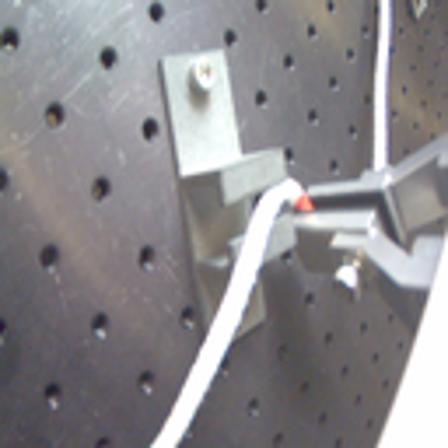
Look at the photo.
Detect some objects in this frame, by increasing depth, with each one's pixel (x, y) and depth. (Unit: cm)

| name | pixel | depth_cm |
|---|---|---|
| gray metal bracket | [218, 183] | 11.5 |
| silver screw | [201, 75] | 13.4 |

